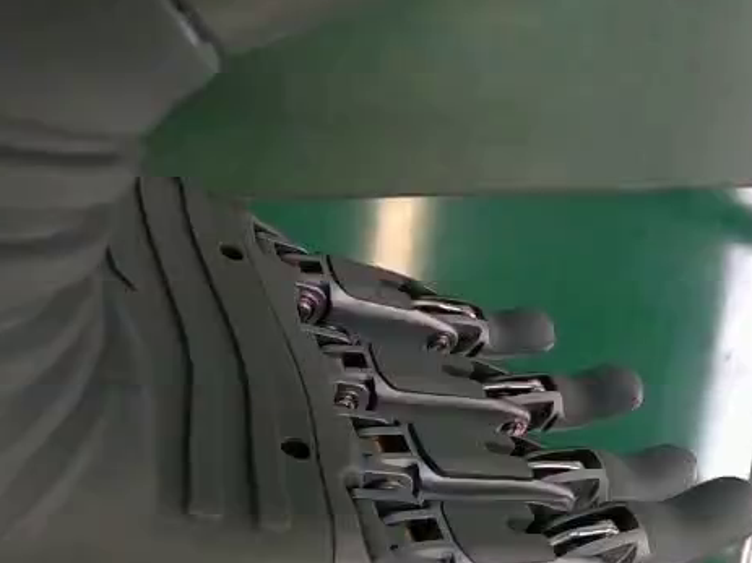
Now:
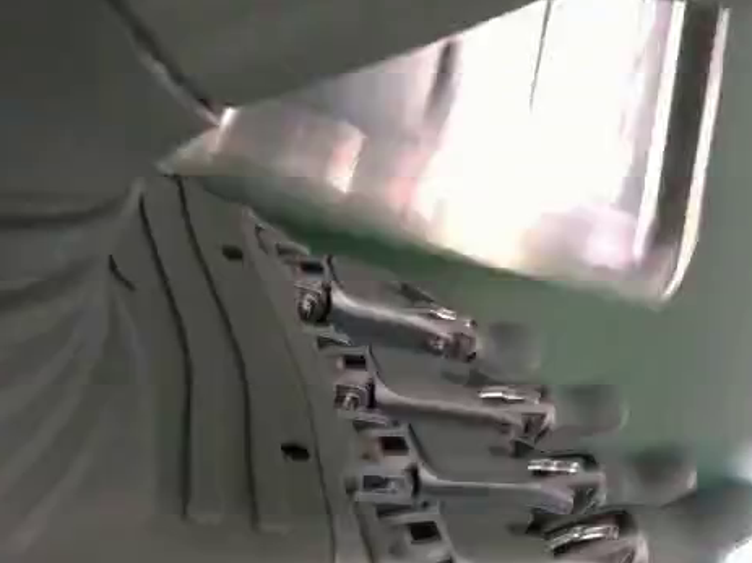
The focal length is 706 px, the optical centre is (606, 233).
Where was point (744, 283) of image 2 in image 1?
out of view
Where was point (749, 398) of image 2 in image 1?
out of view
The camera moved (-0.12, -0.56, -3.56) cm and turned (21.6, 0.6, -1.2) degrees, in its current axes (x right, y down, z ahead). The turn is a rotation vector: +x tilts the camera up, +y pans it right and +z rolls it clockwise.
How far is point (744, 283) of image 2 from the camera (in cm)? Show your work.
Match in image 1: out of view, so can't triangulate
Depth ≈ 55.0 cm
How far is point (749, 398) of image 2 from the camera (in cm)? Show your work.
Match in image 1: out of view, so can't triangulate
Depth ≈ 56.4 cm
